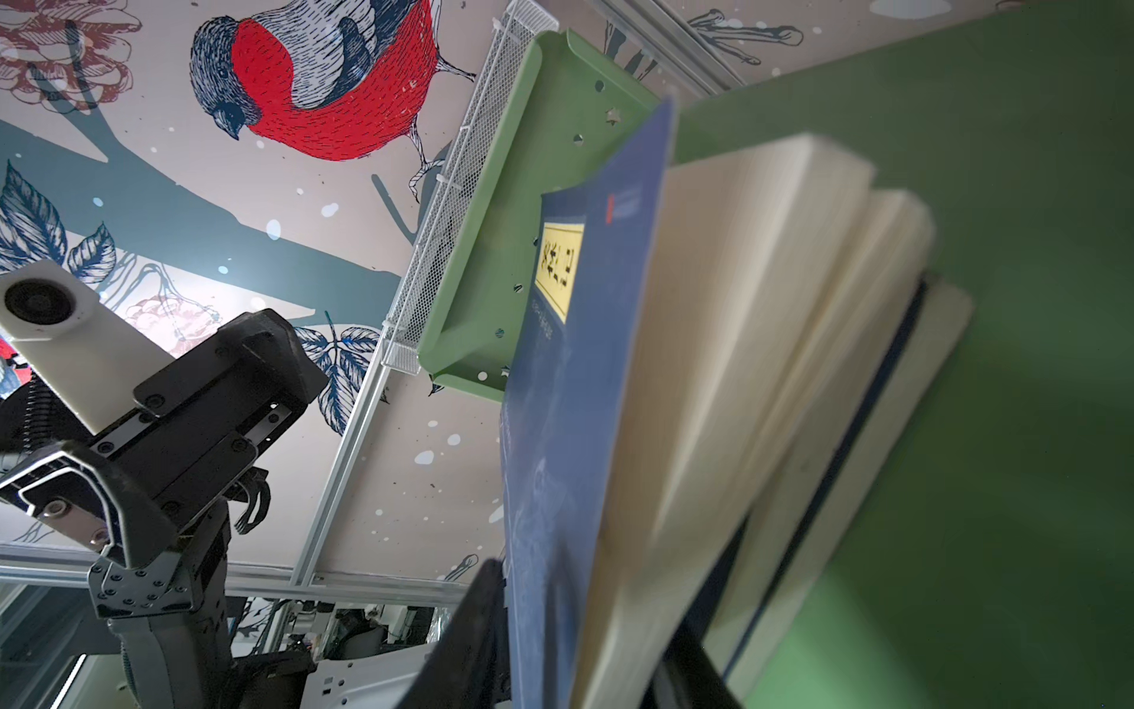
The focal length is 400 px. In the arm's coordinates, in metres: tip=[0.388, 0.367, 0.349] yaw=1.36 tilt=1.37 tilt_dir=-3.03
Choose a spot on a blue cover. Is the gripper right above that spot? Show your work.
Blue cover: at (549, 609)
Where the gripper would land: (720, 603)
Gap right in the picture ≈ 0.005 m (measured in the arm's xy plane; from this camera angle, the point appears left of the landing spot)
Gap up in the picture ≈ -0.008 m
Picture right, in the arm's axes = (cos(yaw), sin(yaw)) = (cos(1.36), sin(1.36)) = (0.209, 0.978)
Picture up, in the arm's axes = (-sin(yaw), cos(yaw)) = (-0.978, 0.209)
Move = gap right × picture right + gap up × picture up = 0.005 × (0.209, 0.978) + (-0.008) × (-0.978, 0.209) = (0.009, 0.003) m
Target = tip + move = (0.388, 0.367) + (0.009, 0.003) = (0.397, 0.370) m
Length of the move = √(0.009² + 0.003²) = 0.009 m
Lined up (within 0.02 m)? 0.009 < 0.02, so yes
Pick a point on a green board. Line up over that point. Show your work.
Green board: at (580, 104)
Where the gripper would land: (720, 603)
Gap right in the picture ≈ 0.023 m (measured in the arm's xy plane; from this camera angle, the point appears left of the landing spot)
Gap up in the picture ≈ 0.226 m
Picture right, in the arm's axes = (cos(yaw), sin(yaw)) = (cos(1.36), sin(1.36)) = (0.209, 0.978)
Picture up, in the arm's axes = (-sin(yaw), cos(yaw)) = (-0.978, 0.209)
Move = gap right × picture right + gap up × picture up = 0.023 × (0.209, 0.978) + 0.226 × (-0.978, 0.209) = (-0.216, 0.070) m
Target = tip + move = (0.388, 0.367) + (-0.216, 0.070) = (0.172, 0.437) m
Length of the move = √((-0.216)² + 0.070²) = 0.227 m
Already lined up (within 0.02 m)? 0.227 ≥ 0.02, so no
